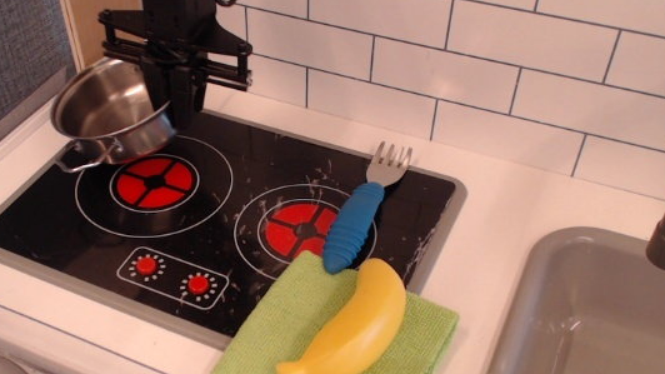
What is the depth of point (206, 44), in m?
0.464
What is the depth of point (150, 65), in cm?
48.0
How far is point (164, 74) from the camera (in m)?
0.492
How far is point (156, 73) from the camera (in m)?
0.482
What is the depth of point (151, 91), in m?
0.495
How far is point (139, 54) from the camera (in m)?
0.480
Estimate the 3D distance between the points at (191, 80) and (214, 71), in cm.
1.5
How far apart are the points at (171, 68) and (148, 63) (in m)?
0.016
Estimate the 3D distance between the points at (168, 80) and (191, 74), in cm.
3.6
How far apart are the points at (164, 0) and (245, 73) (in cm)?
6.6
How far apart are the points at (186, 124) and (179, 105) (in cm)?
1.5
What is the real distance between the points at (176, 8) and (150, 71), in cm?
5.2
